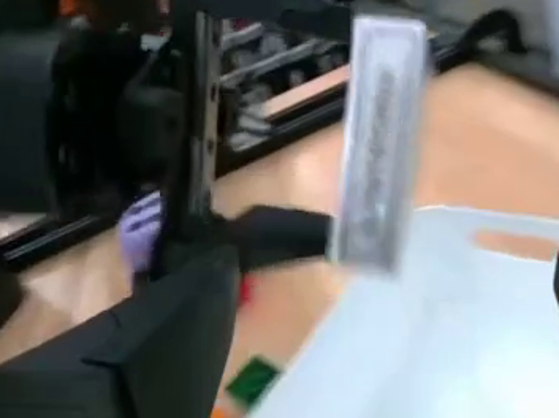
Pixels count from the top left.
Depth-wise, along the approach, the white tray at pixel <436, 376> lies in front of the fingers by 158 mm.
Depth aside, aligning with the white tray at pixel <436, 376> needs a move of 40 mm to the right and 168 mm down.
